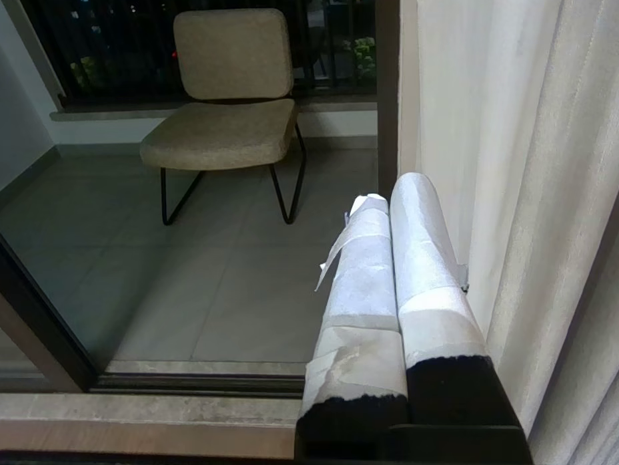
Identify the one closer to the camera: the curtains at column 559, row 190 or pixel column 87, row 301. curtains at column 559, row 190
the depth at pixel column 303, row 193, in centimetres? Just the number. 222.3
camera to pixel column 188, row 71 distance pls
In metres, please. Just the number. 2.208
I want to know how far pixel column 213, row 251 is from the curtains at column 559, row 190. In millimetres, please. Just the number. 1674
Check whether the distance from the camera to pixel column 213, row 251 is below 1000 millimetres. No
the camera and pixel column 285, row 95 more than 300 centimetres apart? No
